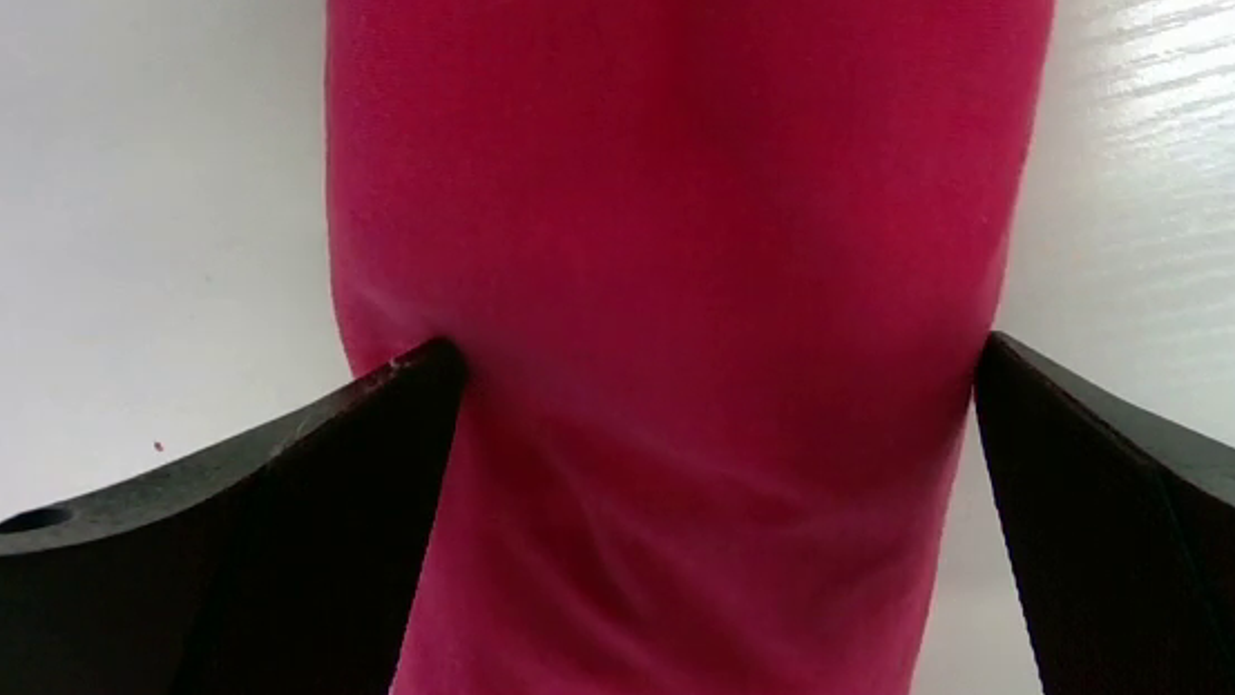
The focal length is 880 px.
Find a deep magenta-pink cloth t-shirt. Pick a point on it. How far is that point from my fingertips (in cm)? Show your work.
Where the fingertips would meet: at (708, 354), depth ≈ 14.9 cm
Deep magenta-pink cloth t-shirt: at (688, 173), depth ≈ 11.3 cm
Forward = object depth - fingertip depth = 11.3 - 14.9 = -3.6 cm
Right of the fingertips ≈ -0.2 cm
Down from the fingertips ≈ -2.8 cm
Distance = √(forward² + right² + down²) = √((-3.6)² + (-0.2)² + (-2.8)²) = 4.6 cm
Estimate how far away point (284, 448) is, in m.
0.10
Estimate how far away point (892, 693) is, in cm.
15.3
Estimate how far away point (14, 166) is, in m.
0.19
